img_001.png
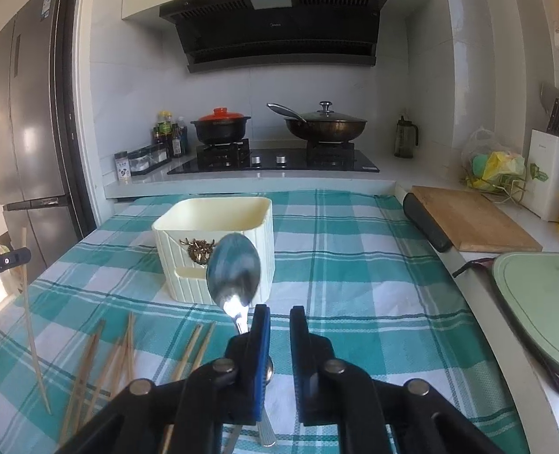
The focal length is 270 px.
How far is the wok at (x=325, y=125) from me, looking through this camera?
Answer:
~882 mm.
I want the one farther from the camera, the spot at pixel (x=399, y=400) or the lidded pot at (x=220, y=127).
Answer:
The lidded pot at (x=220, y=127).
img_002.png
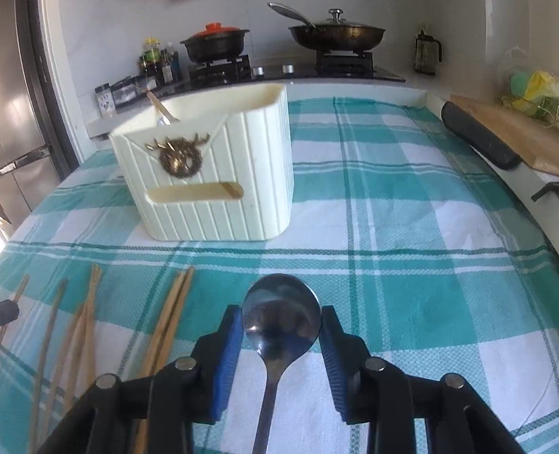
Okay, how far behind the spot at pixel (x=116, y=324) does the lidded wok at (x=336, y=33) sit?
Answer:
~442 mm.
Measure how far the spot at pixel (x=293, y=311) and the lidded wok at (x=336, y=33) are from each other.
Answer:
~814 mm.
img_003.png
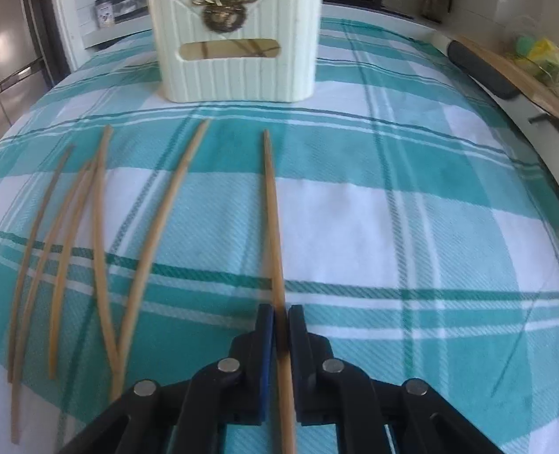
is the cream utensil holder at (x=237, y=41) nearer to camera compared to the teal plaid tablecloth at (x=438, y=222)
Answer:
No.
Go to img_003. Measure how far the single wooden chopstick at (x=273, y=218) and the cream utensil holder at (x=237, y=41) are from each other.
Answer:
~170 mm.
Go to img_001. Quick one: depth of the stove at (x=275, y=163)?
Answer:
~940 mm.
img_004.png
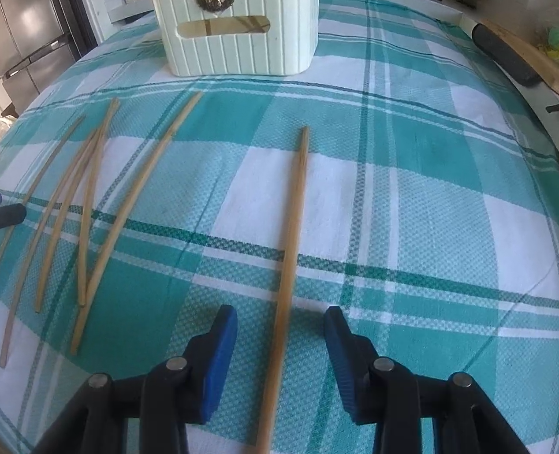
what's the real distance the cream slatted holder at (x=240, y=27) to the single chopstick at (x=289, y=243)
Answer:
~212 mm.
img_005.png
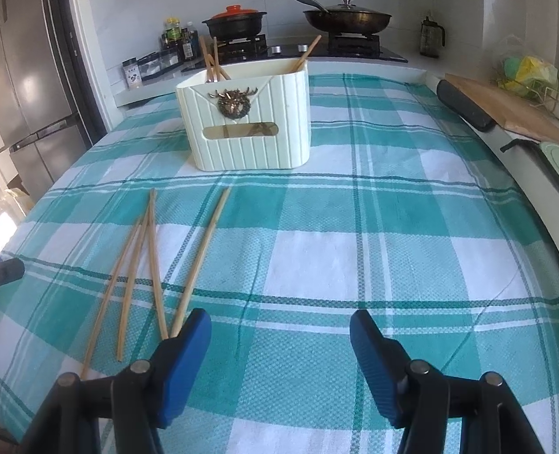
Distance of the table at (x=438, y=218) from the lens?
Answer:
~256 mm.
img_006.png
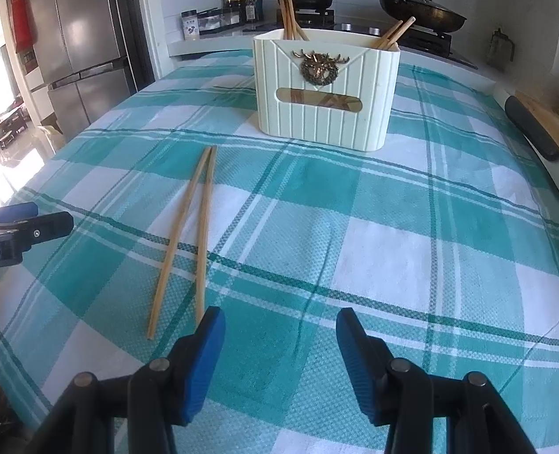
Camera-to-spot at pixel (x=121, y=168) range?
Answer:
~304 mm.
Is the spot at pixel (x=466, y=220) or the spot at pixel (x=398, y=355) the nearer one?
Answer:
The spot at pixel (x=398, y=355).
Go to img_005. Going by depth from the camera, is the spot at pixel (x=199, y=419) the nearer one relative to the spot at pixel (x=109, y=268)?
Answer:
Yes.
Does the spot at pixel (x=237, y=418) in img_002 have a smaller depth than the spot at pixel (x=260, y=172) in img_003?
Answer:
Yes.
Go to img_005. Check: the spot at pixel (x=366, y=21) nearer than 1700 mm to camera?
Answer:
Yes.
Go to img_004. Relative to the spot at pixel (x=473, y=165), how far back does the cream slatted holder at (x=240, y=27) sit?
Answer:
~32 mm.
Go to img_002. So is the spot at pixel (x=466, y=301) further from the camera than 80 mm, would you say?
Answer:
Yes.
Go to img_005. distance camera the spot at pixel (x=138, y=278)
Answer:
~234 mm.
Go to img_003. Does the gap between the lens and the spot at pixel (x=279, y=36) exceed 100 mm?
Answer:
Yes.
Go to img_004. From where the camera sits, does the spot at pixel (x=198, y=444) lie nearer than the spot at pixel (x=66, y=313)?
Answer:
Yes.
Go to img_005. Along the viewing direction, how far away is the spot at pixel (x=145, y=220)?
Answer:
~295 mm.
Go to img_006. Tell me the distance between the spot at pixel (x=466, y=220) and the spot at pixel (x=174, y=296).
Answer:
~274 mm.
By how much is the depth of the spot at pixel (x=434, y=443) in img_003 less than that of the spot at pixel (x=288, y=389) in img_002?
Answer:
111 mm.
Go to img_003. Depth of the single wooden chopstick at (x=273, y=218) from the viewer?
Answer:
~161 mm.
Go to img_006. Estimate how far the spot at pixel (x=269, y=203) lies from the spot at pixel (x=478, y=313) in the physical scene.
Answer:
~204 mm.
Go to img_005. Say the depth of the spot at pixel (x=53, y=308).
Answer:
~211 mm.
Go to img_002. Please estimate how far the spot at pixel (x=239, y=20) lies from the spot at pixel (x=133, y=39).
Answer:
~469 mm.
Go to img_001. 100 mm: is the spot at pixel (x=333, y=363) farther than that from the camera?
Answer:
No.
